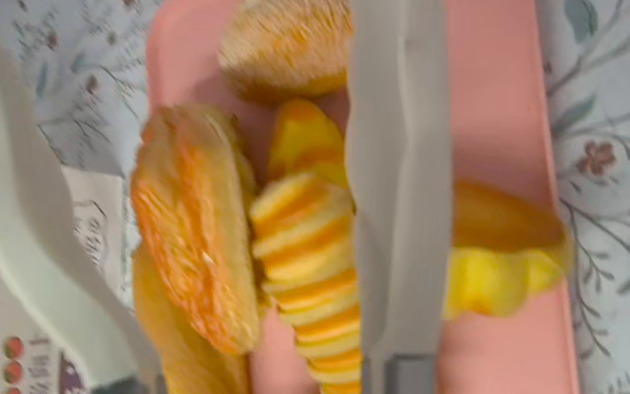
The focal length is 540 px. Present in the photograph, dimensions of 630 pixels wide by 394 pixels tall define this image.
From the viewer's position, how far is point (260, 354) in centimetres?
35.7

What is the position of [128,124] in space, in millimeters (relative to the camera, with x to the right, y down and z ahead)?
(-154, -53, 448)

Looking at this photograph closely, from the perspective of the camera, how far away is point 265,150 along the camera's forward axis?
36.3 centimetres

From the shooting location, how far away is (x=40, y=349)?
14.76 inches

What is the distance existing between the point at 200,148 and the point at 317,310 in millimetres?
88

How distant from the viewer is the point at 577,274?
268 millimetres

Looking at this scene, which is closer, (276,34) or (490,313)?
(490,313)

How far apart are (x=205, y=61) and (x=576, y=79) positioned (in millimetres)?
242

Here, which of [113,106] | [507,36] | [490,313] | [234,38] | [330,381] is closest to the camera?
[490,313]

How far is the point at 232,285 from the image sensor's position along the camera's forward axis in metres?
0.256

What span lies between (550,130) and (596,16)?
0.171 feet

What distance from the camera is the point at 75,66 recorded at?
1.607ft

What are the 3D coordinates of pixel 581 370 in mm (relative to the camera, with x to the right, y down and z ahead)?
(129, 80, 261)

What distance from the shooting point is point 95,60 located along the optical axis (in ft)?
1.559

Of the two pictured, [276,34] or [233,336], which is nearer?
[233,336]

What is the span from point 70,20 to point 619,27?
0.431 m

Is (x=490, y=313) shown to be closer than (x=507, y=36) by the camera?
Yes

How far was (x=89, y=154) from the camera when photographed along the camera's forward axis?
0.471m

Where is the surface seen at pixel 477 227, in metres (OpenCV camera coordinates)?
(0.071, 0.014, 0.243)

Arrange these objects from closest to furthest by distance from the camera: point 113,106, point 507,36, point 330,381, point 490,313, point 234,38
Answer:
point 490,313 < point 330,381 < point 507,36 < point 234,38 < point 113,106

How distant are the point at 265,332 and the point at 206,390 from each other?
5.4 centimetres

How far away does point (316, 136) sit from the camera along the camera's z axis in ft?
1.035

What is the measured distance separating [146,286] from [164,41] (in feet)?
0.598
